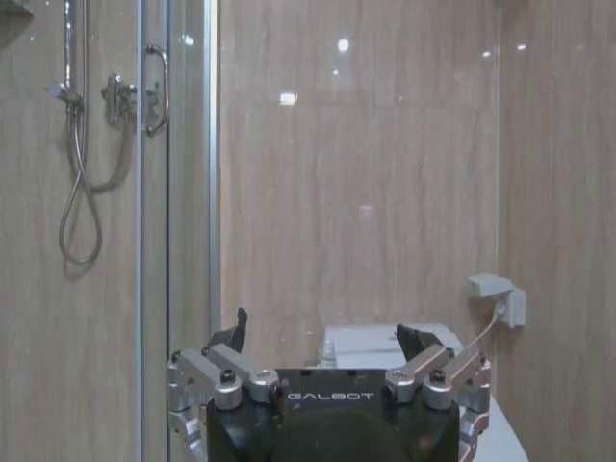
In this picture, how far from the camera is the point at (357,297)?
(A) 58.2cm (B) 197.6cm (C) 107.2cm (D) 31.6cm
(C)
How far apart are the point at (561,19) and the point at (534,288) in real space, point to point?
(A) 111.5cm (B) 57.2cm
(B)
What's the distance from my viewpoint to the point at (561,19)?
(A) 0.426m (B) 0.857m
(B)
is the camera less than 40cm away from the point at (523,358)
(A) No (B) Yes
(A)
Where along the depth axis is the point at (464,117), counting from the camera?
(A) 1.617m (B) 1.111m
(B)
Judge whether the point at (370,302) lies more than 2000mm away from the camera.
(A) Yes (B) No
(B)
